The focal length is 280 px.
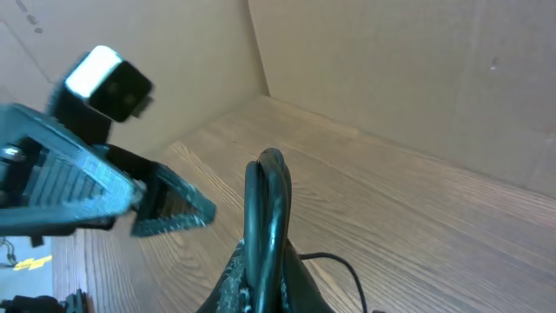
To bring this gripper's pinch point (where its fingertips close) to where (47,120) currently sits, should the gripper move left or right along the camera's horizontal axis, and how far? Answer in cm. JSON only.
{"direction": "left", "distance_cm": 11.5}

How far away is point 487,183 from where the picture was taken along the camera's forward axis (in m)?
0.549

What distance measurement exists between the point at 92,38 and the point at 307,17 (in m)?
0.581

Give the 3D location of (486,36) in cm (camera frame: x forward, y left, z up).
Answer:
(45.5, -34.3, 19.2)

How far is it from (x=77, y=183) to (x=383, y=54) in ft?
2.078

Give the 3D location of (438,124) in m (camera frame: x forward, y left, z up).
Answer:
(0.596, -0.346, 0.064)

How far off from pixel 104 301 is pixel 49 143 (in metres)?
0.541

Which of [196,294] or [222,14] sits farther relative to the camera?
[222,14]

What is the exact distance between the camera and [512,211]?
488 millimetres

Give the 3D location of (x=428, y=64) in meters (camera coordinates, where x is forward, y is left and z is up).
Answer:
(0.551, -0.302, 0.178)

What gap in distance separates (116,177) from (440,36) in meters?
0.576

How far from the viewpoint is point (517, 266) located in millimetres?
417

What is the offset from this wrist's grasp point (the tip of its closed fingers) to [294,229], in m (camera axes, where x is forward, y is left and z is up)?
(0.474, -0.038, -0.116)

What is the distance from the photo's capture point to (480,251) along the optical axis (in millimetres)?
447

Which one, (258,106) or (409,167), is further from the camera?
(258,106)

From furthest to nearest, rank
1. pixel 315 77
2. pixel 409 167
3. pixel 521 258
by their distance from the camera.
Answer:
pixel 315 77
pixel 409 167
pixel 521 258

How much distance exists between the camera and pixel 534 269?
409 mm

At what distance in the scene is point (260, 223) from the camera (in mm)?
75

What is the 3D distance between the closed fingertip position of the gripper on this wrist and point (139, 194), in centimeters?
7.6

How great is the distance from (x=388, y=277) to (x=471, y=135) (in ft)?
1.079

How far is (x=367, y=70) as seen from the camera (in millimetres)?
675

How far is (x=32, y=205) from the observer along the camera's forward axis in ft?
0.435

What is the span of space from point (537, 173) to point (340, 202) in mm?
346

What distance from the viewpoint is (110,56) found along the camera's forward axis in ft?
0.648

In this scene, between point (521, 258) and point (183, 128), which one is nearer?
point (521, 258)

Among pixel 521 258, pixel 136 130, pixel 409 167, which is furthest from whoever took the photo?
pixel 136 130

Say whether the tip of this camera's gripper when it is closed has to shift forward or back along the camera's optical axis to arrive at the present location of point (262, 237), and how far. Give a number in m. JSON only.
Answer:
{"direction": "back", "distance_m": 0.022}
